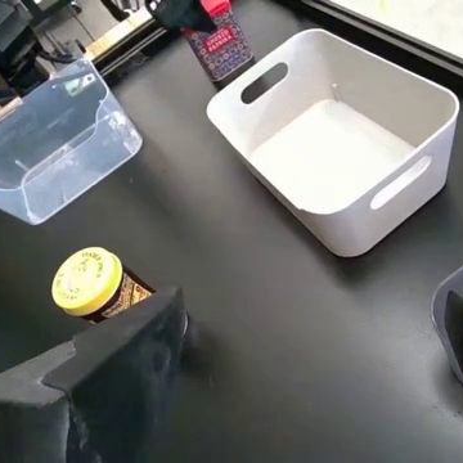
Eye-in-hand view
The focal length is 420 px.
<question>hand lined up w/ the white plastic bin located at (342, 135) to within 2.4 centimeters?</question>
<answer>no</answer>
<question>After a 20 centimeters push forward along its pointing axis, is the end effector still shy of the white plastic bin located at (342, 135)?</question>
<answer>yes</answer>
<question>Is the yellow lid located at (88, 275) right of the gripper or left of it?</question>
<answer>left</answer>
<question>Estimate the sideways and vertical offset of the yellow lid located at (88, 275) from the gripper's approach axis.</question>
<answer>left 14.5 centimeters / down 7.3 centimeters</answer>
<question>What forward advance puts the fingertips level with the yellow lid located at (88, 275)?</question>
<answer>16.7 centimeters</answer>
